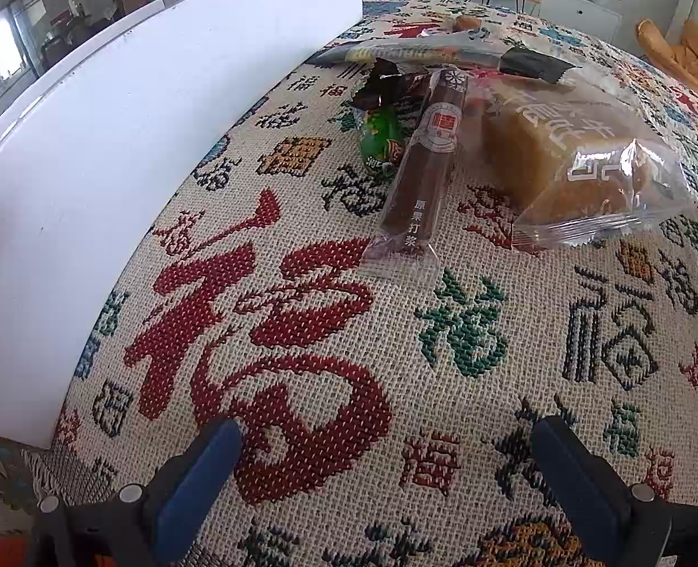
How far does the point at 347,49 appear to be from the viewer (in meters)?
0.23

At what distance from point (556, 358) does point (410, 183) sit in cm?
8.9

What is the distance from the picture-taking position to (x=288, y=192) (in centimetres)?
16.5

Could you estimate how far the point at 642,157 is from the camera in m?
0.10

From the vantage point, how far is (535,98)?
12.1 cm

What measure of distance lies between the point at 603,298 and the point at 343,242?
11.7 cm

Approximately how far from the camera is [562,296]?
12.2cm

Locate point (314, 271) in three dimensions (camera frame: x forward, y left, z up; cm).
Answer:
(13.9, 1.4, 0.5)

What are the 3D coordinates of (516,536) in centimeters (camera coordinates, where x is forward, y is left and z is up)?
(7.9, -5.2, -8.1)

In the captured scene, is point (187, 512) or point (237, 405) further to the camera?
point (237, 405)

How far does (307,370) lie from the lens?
4.62 inches

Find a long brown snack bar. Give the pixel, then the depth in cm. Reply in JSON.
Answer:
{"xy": [425, 160], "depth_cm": 13.4}

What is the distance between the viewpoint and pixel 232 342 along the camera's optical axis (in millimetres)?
126

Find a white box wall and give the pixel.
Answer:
(101, 160)

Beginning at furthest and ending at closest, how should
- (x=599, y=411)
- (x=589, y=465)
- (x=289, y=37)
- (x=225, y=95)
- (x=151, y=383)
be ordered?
(x=289, y=37)
(x=225, y=95)
(x=151, y=383)
(x=599, y=411)
(x=589, y=465)

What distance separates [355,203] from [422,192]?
0.04m

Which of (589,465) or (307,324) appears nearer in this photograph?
(589,465)

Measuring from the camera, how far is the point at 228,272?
144 millimetres

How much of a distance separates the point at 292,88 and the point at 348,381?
222 mm

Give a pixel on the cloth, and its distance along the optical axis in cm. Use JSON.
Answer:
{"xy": [492, 355], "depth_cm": 11.3}

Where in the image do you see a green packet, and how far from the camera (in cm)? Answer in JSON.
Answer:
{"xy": [380, 138], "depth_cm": 15.2}
